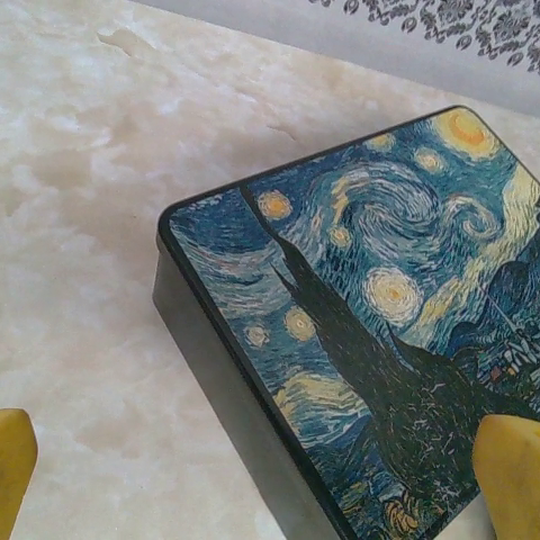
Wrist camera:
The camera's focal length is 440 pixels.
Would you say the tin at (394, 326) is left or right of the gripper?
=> Right, judging by the image.
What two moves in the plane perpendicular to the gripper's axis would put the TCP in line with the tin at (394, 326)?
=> Move 6.6 cm to the right and 4.3 cm down.
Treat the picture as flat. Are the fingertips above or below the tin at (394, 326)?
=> In the picture, the fingertips are below the tin at (394, 326).
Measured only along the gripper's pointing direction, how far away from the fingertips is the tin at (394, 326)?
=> 10.9 cm more.
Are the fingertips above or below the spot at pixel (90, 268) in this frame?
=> The fingertips appear below the spot at pixel (90, 268) in the frame.
